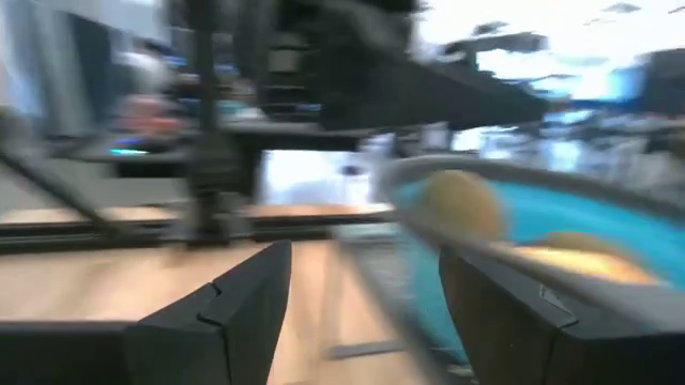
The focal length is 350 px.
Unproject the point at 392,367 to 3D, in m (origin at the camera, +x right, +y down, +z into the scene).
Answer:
(0.056, 0.185, 0.370)

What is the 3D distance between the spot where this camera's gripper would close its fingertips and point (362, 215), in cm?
62.1

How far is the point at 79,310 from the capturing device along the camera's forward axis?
0.411 meters

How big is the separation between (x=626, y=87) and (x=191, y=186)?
10.066ft

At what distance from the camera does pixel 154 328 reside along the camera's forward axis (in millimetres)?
41

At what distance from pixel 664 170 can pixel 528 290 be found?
3000mm

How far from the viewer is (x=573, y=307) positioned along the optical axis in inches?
2.54

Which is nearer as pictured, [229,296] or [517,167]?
[229,296]

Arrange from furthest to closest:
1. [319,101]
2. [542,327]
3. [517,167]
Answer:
[517,167] → [319,101] → [542,327]

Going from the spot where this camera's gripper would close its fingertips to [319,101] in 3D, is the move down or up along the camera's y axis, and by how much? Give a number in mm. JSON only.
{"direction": "up", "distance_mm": 64}

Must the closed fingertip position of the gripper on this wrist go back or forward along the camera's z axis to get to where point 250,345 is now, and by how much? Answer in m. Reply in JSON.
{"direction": "back", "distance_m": 0.037}

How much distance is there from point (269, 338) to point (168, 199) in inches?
31.25

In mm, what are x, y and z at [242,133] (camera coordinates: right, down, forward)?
(-252, -161, 899)

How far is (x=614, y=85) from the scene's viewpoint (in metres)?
3.636

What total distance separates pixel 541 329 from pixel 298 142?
3.036 feet

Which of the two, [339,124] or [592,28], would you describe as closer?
[339,124]

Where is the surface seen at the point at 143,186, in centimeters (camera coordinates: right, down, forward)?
(-48.2, -2.1, 84.9)

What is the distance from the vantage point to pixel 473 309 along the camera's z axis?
0.085 m

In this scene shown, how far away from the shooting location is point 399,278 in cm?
25.4

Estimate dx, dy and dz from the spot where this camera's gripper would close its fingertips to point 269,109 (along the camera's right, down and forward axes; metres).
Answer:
(-0.046, -0.061, 0.065)

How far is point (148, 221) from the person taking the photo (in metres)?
0.613

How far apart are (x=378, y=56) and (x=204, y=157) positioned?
17.76 inches

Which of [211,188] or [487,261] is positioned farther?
[211,188]

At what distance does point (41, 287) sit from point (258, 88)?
0.482 metres

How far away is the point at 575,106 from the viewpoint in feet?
12.376

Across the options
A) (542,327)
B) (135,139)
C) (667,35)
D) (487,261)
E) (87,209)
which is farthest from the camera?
(667,35)

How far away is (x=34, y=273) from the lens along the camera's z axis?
0.475 m
